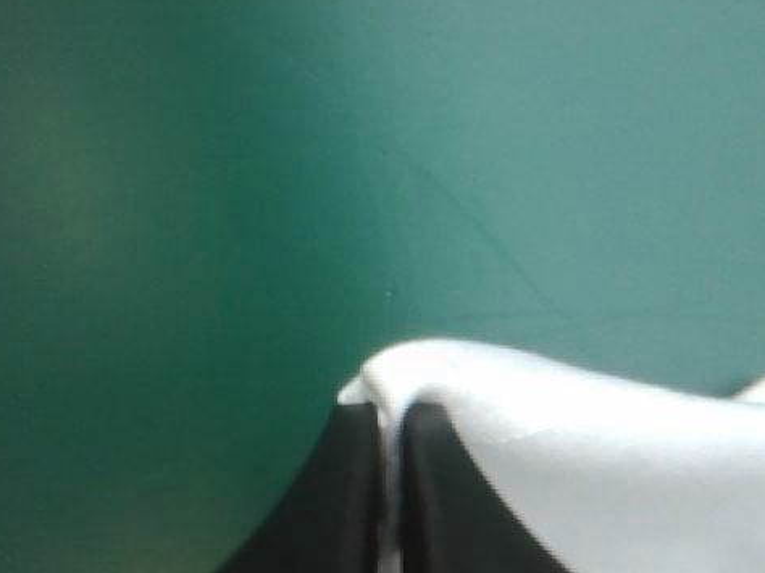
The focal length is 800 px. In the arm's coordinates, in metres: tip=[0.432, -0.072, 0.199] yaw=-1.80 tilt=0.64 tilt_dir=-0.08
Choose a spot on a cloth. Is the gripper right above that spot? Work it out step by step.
Cloth: at (741, 523)
Where the gripper would land: (441, 462)
Offset right in the image ≈ 0.079 m
Offset up in the image ≈ -0.017 m
Image right, in the arm's axes = (cos(yaw), sin(yaw)) = (cos(-1.80), sin(-1.80)) = (-0.227, -0.974)
Image up, in the arm's axes = (-sin(yaw), cos(yaw)) = (0.974, -0.227)
Move = offset right × image right + offset up × image up = 0.079 × (-0.227, -0.974) + (-0.017) × (0.974, -0.227) = (-0.034, -0.073) m
Goal = tip + move = (0.432, -0.072) + (-0.034, -0.073) = (0.398, -0.145) m
Distance to move = √((-0.034)² + (-0.073)²) = 0.081 m
Lined up (within 0.02 m)? 0.081 ≥ 0.02, so no
